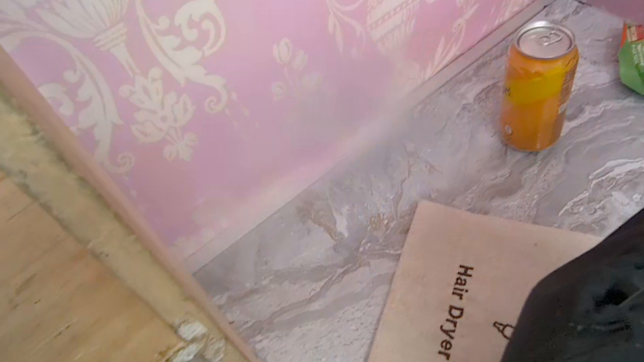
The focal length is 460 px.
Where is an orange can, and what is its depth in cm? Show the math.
Location: (544, 50)
Opposite edges: (505, 79), (570, 93)
Size in pixels = sqrt((570 - 505)**2 + (93 - 79)**2) = 66 px
Actual size ~ 6.1 cm
Distance = focal length * actual size / size in pixels = 460 * 6.1 / 66 = 42.5 cm
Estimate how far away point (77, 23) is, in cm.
33.4
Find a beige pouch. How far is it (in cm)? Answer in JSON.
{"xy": [475, 261], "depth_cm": 44.2}
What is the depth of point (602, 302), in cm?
20.9
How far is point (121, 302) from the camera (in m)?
0.22
